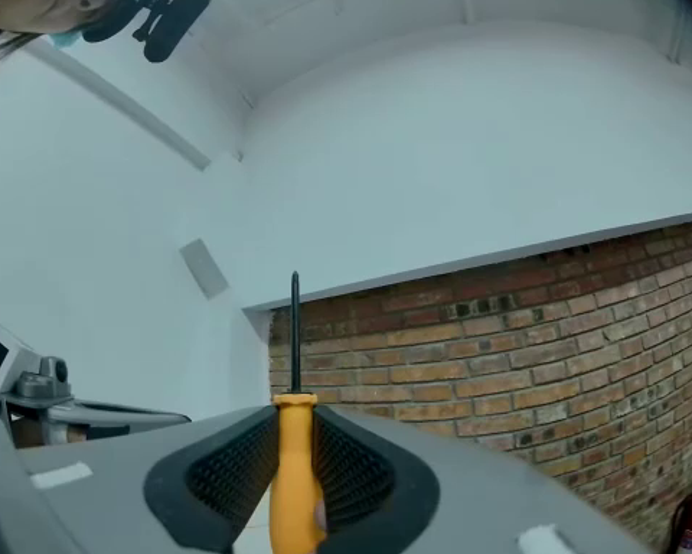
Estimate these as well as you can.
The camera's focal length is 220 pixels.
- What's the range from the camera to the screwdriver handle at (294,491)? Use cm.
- Approx. 7.7 cm.
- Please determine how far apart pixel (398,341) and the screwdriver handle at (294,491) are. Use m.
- Approx. 0.653 m.
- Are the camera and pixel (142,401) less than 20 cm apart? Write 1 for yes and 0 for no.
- 0
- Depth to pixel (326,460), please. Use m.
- Approx. 0.082 m.
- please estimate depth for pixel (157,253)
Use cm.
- Approx. 61.2 cm.
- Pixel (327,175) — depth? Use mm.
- Approx. 833 mm.
